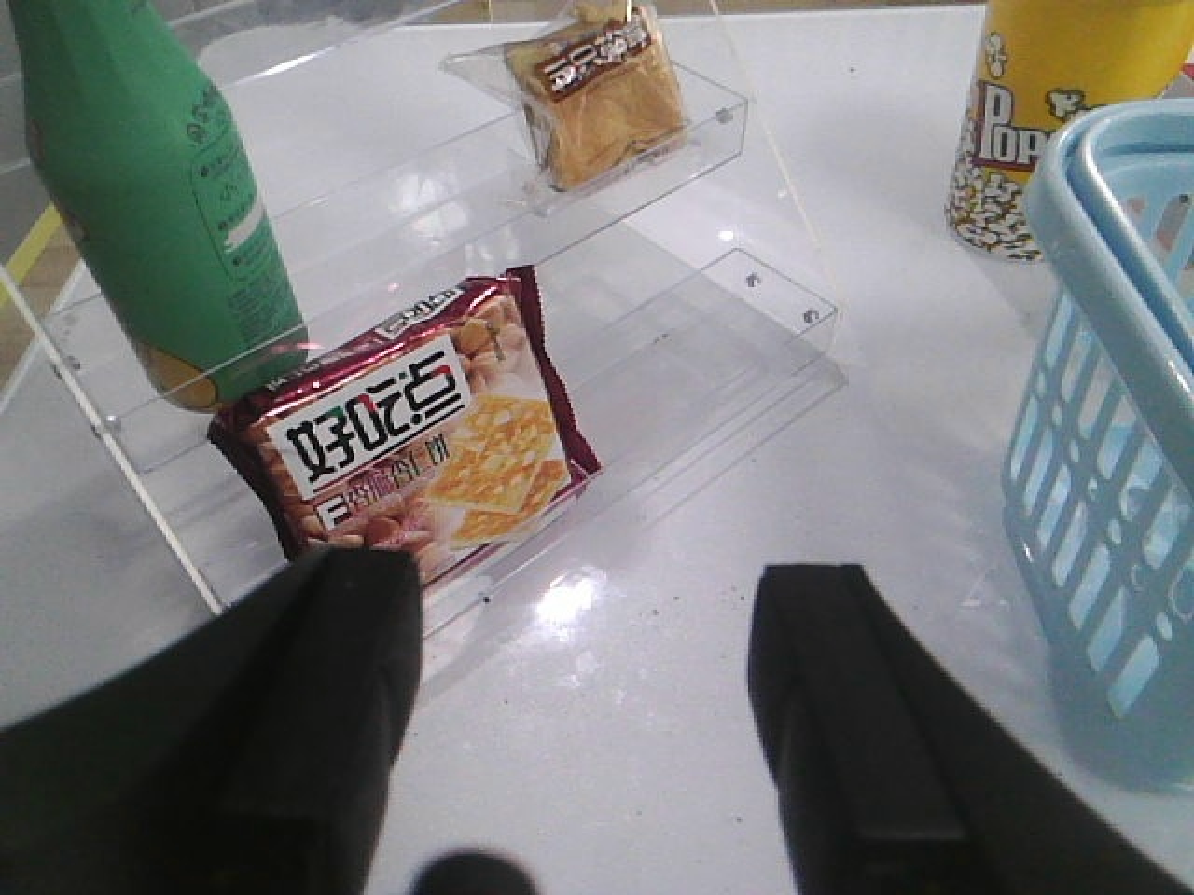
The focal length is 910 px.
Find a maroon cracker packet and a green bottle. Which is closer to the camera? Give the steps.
Maroon cracker packet: at (430, 439), depth ≈ 37.9 cm
Green bottle: at (138, 157), depth ≈ 29.5 cm
Comparison: 29.5 < 37.9
Answer: green bottle
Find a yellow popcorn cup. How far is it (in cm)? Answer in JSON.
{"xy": [1055, 60], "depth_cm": 48.5}
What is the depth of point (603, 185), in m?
0.450
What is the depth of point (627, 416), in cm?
50.4
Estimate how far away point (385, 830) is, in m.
0.359
